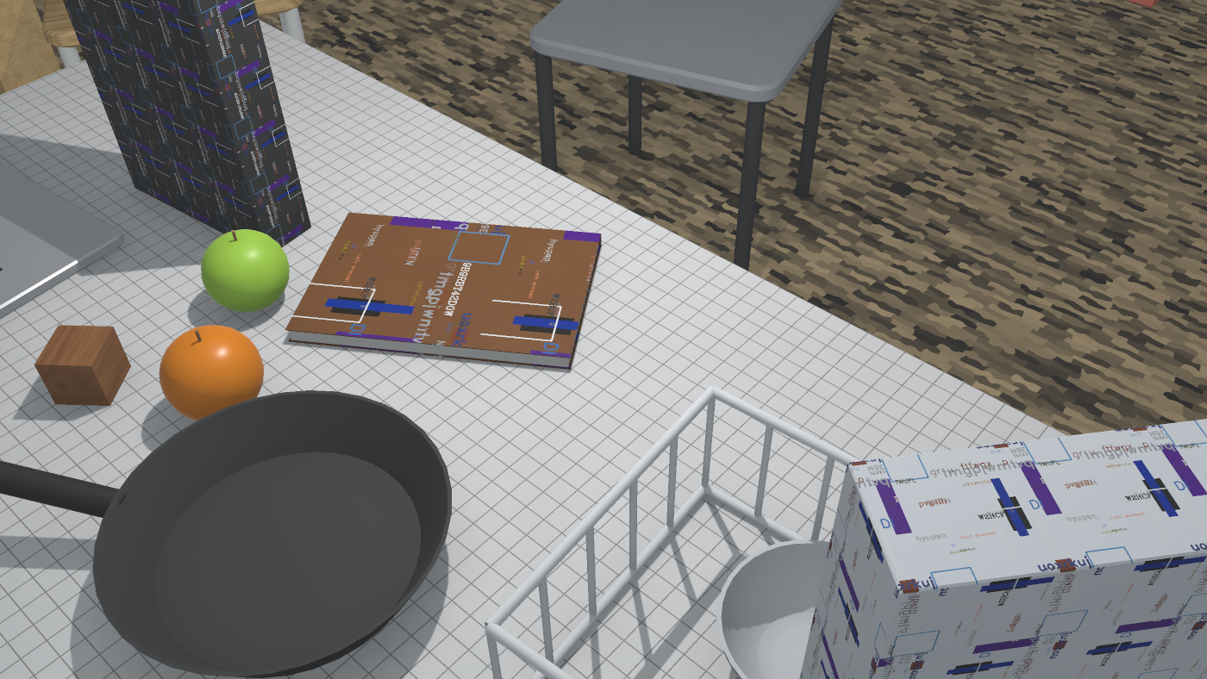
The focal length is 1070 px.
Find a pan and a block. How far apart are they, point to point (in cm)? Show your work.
Pan: at (263, 532), depth: about 77.3 cm
Block: at (83, 365), depth: about 84.1 cm
Offset in the image plane: about 20.3 cm
Depth offset = 84.1 - 77.3 = 6.8 cm
Straight-line distance = sqrt(offset in the image plane^2 + depth offset^2) = sqrt(20.3^2 + 6.8^2) = 21.4 cm
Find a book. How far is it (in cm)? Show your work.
Position in the image: (451, 290)
Edges: (315, 274), (586, 301)
Size in the image = sqrt((586 - 315)^2 + (301 - 274)^2) = 272 px
Actual size: about 24.9 cm
Distance = focal length * actual size / size in the image = 1070 * 24.9 / 272 = 98.0 cm
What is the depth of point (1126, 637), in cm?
42.6
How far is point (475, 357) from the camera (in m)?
0.905
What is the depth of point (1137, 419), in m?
1.749
